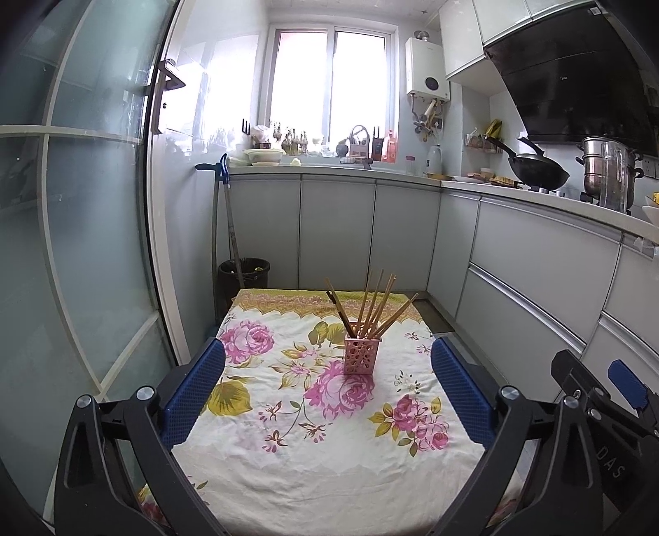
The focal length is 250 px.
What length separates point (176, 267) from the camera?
0.747 meters

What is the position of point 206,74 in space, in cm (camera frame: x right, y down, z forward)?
(-51.1, -80.9, 73.0)

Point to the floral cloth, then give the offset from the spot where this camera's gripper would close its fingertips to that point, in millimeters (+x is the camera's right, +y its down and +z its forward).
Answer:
[288, 474], offset (-62, 279, 161)

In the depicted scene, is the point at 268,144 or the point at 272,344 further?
the point at 268,144

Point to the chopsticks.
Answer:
(386, 292)

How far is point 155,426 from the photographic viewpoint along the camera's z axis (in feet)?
0.166

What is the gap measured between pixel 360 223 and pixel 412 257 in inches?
15.14

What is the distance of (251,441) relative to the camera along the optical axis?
342 millimetres

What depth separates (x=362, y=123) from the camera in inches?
70.44

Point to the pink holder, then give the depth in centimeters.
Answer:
(361, 355), 52.2 centimeters

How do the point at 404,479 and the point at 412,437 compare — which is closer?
the point at 404,479

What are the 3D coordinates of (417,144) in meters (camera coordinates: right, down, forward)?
(0.683, -0.978, 1.730)

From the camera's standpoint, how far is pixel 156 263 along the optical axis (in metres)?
0.452

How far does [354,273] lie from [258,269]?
580 mm

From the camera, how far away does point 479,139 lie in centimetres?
135.8

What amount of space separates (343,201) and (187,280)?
0.878 meters

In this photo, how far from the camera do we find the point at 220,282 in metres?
1.155

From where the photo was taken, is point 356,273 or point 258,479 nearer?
point 258,479

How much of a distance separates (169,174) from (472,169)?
181.0 cm

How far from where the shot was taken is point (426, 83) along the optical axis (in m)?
1.426
